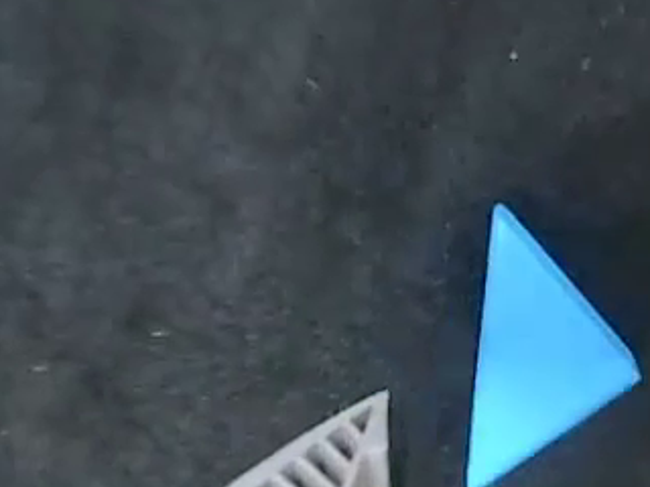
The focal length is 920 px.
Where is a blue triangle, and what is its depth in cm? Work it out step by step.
Position in the image: (541, 358)
Opposite edges: (478, 349), (636, 364)
Size in pixels = sqrt((636 - 478)^2 + (364 - 349)^2) = 159 px
Physical size ≈ 2.4 cm
Depth = focal length * physical size / size in pixels = 920 * 2.4 / 159 = 13.9 cm
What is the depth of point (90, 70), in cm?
12.8
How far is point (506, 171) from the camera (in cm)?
13.3
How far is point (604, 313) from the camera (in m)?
0.142
